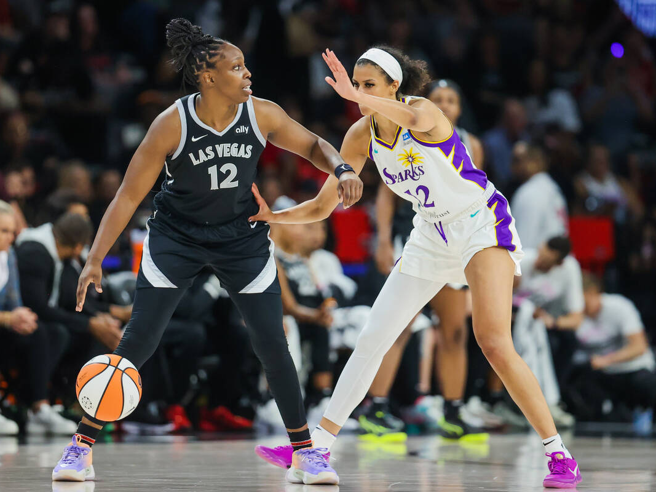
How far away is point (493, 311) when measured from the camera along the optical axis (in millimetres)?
9364

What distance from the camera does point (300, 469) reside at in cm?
928

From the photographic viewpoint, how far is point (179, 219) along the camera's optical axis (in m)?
9.36

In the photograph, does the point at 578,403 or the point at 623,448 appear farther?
the point at 578,403

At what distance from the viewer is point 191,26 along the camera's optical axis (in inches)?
366

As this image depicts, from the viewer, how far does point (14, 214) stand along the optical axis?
591 inches

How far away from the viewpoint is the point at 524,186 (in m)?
19.3

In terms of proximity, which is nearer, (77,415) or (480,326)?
(480,326)

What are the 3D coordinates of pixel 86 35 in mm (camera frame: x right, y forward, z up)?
(-2599, 22141, 2258)

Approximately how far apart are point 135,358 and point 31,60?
40.6 ft

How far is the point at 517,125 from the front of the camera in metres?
24.0

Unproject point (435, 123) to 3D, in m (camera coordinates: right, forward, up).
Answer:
(0.50, 9.61, 0.57)

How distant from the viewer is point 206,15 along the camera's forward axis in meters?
24.4

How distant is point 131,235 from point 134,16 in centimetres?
783

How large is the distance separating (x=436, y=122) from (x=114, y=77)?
525 inches

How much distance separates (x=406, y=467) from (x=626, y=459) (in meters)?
2.03

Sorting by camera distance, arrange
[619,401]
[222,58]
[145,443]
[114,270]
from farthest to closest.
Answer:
1. [619,401]
2. [114,270]
3. [145,443]
4. [222,58]

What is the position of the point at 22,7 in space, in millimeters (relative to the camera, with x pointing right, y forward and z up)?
(-3407, 22948, 2656)

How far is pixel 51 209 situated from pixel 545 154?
30.7ft

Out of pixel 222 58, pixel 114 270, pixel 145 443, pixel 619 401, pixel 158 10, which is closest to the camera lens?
pixel 222 58

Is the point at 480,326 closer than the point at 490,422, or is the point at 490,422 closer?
the point at 480,326

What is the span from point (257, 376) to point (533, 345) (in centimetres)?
259

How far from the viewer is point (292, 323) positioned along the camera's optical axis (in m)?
16.4
